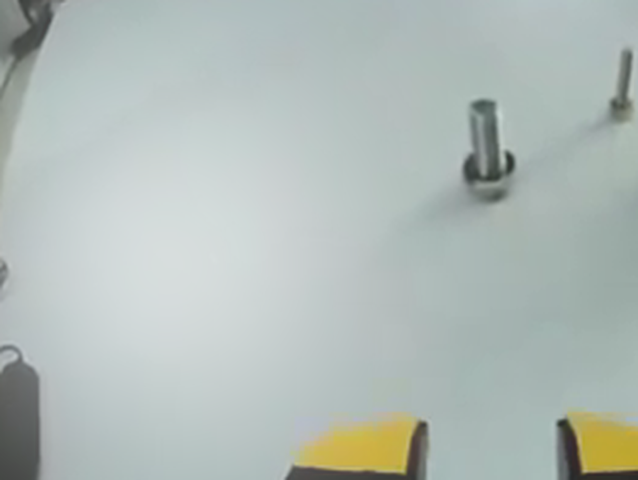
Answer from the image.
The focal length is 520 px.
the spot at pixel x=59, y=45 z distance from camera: 792 millimetres
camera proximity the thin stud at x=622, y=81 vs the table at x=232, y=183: The thin stud
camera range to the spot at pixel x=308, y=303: 327 millimetres
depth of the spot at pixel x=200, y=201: 417 millimetres
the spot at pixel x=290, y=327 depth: 321 millimetres
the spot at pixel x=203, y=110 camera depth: 497 millimetres
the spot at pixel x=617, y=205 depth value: 292 millimetres
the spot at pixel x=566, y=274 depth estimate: 279 millimetres
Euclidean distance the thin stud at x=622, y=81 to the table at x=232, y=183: 312 millimetres
